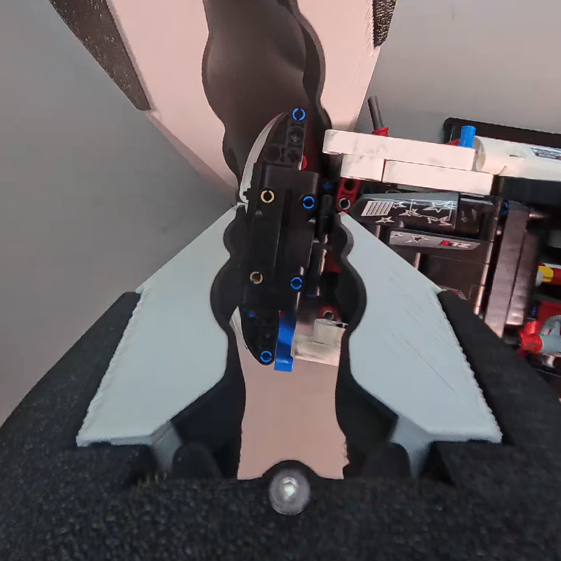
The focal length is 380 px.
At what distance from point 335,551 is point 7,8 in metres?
0.236

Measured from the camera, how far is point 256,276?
5.79 inches

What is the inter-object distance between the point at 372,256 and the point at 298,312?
0.196 ft

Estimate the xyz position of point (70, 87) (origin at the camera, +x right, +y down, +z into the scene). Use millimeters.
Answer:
(-98, -91, 174)

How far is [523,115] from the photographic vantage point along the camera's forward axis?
0.556 feet

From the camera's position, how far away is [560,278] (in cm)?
14.1

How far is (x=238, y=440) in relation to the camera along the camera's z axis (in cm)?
21.0

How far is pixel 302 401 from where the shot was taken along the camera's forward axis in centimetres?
20.7

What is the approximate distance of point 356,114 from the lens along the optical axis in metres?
0.140

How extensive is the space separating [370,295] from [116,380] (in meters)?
0.058

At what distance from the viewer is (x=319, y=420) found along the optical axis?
20.9 cm

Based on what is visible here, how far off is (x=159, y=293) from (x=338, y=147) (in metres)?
0.084

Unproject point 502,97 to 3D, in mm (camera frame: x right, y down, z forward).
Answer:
(105, -87, 168)

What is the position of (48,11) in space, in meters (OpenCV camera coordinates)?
(-0.106, -0.123, 0.166)

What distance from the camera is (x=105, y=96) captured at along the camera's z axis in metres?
0.174

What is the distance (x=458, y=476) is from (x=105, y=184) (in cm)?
18.4

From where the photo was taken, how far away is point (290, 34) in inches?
6.49
